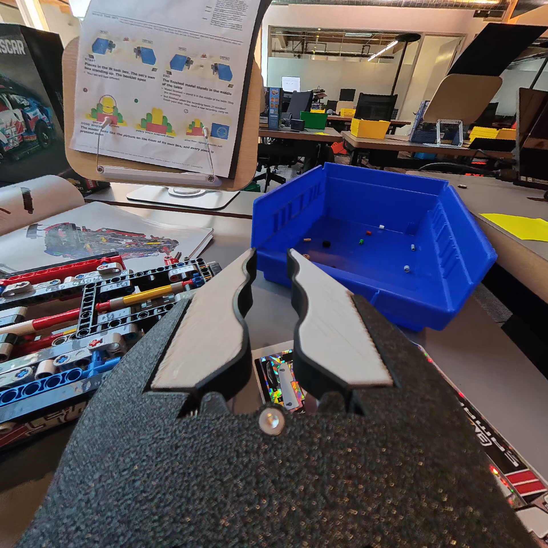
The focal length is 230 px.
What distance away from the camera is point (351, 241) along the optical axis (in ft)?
1.316

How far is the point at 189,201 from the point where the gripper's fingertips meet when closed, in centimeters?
42.5

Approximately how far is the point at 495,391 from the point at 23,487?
0.338 m

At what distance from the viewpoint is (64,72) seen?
39.3 cm

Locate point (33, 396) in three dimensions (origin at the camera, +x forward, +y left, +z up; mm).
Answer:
(106, 111, -56)

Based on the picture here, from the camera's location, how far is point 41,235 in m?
0.311

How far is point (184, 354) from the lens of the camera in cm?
7.1

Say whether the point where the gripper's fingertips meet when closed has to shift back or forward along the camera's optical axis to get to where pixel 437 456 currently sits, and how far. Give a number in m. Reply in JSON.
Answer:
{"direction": "back", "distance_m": 0.103}

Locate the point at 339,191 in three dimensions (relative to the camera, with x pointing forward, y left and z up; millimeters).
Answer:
(450, -128, 162)

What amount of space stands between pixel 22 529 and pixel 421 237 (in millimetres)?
503

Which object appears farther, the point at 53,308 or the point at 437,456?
the point at 53,308

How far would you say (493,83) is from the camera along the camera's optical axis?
4.081 feet

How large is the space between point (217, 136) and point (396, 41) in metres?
7.103

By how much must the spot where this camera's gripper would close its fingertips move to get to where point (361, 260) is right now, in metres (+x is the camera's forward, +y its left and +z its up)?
(0.199, -0.134, 0.006)

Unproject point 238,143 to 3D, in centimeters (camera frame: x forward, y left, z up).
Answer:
(41.5, 6.4, 23.6)

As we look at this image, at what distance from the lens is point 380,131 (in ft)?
5.105

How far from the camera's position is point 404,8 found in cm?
471.1

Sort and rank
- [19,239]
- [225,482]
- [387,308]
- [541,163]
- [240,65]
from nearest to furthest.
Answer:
1. [225,482]
2. [387,308]
3. [19,239]
4. [240,65]
5. [541,163]

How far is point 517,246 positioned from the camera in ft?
0.817

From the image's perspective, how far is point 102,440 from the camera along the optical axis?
0.170ft

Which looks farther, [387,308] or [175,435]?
[387,308]

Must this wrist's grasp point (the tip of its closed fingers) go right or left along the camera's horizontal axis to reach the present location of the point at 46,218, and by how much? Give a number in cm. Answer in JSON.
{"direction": "left", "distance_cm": 35.7}

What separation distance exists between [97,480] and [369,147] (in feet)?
5.508

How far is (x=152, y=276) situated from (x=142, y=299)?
0.082 feet

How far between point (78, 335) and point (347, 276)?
21.4cm

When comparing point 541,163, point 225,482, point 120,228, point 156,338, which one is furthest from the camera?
point 541,163
